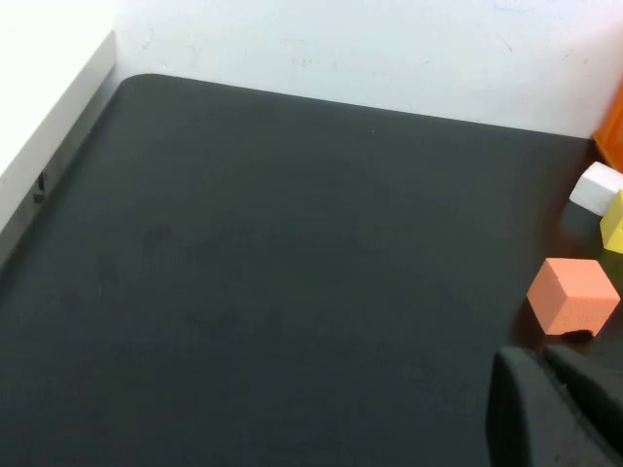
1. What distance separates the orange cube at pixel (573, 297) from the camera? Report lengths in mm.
366 mm, roughly.
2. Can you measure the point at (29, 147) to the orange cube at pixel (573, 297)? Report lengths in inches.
They're about 15.1 in apart.
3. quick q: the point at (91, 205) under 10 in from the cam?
no
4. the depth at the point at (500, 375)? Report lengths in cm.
I'd say 10.7 cm.
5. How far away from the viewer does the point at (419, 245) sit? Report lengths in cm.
The camera is 44.2 cm from the point at (419, 245).
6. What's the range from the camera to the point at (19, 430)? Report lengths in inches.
11.4 in, roughly.
